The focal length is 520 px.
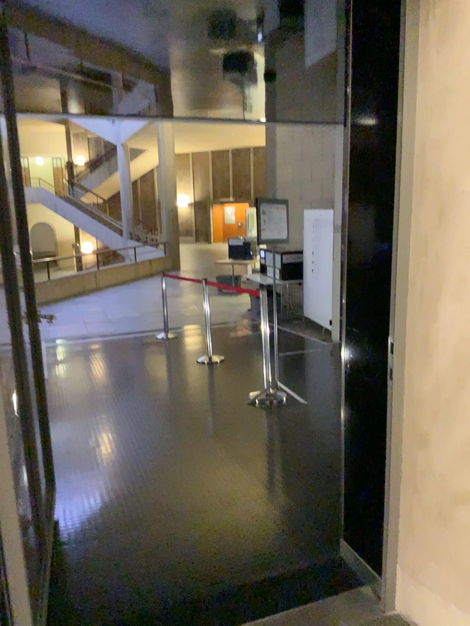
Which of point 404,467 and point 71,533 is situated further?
point 71,533

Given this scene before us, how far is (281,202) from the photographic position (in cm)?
458

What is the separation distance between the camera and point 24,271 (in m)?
2.15

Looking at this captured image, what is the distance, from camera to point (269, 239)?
182 inches

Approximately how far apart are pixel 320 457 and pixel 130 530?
1333mm

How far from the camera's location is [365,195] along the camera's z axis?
1.98 metres

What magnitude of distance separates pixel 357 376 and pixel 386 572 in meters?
0.77

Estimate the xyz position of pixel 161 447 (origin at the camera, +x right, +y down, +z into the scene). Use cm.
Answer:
(-50, 97, 357)

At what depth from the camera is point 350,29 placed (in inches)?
75.3

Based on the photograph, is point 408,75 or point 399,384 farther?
point 399,384

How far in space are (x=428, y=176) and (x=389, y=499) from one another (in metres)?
1.20

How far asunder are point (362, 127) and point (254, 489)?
2.06 meters

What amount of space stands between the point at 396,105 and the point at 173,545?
84.1 inches

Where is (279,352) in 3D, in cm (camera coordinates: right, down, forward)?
(41, 42, 468)

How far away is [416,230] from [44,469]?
6.10ft

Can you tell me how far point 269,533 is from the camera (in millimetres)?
2555

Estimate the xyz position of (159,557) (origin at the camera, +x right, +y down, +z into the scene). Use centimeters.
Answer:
(-35, 117, 240)

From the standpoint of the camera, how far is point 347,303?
2197 millimetres

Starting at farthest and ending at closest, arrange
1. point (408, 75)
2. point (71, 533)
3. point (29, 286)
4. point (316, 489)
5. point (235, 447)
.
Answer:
point (235, 447), point (316, 489), point (71, 533), point (29, 286), point (408, 75)

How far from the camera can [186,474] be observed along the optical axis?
10.5ft

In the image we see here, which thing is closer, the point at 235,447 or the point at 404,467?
the point at 404,467

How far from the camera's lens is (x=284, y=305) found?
15.3 feet

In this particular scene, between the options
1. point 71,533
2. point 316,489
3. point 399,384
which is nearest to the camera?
point 399,384
